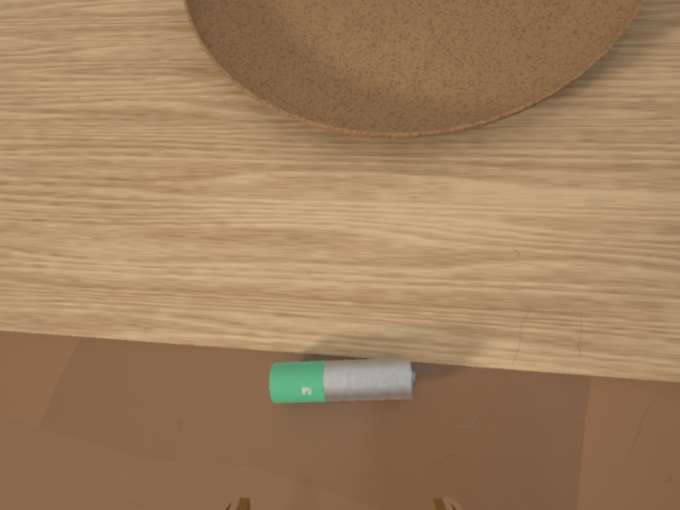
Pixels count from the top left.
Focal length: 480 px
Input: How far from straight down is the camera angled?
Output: 19 deg
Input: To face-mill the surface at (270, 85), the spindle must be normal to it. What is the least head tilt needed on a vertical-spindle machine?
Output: 24 deg
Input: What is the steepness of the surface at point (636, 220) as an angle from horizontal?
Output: 0 deg
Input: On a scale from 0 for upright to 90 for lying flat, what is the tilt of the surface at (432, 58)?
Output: 90 deg
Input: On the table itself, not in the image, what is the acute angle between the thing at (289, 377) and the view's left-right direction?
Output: 2 deg
